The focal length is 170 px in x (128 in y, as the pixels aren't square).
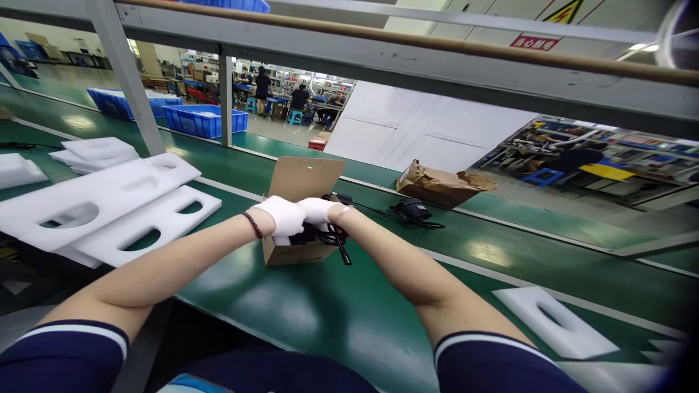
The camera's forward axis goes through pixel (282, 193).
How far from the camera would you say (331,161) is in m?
0.363

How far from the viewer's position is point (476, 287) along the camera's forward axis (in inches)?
19.12

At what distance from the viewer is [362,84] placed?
4.813 ft

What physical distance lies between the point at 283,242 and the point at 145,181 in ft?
1.472

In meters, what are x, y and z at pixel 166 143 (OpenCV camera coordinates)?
(-0.791, -0.452, 1.161)

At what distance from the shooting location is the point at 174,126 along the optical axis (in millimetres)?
1114

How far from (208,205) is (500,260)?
1.065 metres

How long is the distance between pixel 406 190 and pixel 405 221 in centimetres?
28.2

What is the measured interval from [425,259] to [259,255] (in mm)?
416

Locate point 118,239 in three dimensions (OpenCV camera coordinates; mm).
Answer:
(-370, 136, 381)

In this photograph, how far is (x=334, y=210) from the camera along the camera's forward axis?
1.009ft

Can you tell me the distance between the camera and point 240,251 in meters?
0.495

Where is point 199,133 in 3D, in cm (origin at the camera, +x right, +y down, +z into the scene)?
(-53.4, -51.4, 109.4)

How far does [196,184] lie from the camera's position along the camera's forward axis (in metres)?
0.664

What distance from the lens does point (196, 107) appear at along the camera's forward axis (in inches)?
49.61

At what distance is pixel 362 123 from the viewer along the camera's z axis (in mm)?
1623
